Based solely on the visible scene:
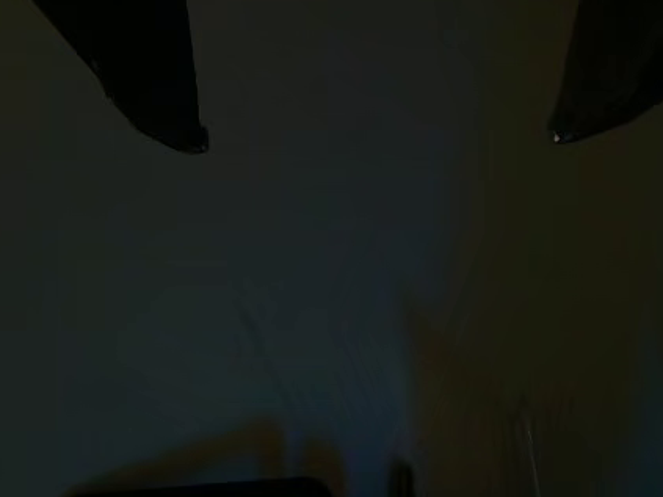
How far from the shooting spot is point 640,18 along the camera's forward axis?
0.259 ft

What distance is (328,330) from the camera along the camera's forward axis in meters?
0.189

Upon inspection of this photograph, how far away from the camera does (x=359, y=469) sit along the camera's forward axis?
0.598 feet

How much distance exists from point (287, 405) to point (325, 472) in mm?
22

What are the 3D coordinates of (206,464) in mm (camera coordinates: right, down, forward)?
(-34, 59, 173)

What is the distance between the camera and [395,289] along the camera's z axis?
196 millimetres

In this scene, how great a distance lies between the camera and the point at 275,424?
180 millimetres

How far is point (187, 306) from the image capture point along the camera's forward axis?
0.180 meters

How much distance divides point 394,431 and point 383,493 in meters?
0.017

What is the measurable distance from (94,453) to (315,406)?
6.1cm

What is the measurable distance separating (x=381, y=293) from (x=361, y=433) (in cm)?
4.2

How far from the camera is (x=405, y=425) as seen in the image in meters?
0.187

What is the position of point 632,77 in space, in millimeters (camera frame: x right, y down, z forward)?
(40, -23, 82)

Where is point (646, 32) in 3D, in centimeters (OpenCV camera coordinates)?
(4.0, -2.8, 7.8)

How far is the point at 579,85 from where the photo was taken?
9.6cm

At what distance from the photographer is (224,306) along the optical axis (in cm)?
18.3
